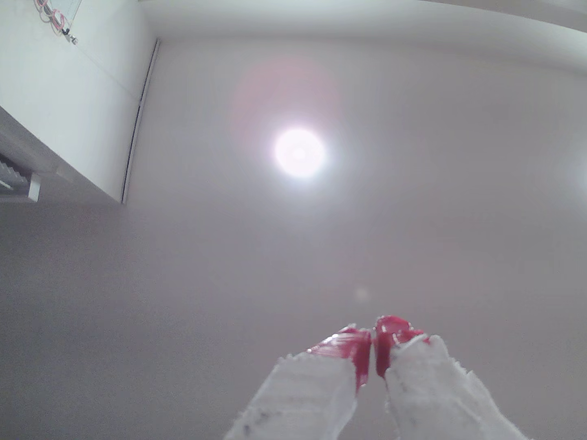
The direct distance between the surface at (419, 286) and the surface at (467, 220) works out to 16.2 cm.
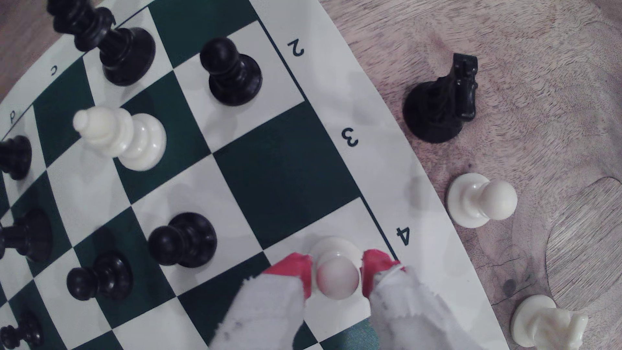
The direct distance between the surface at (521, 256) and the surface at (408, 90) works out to 7.3 cm.
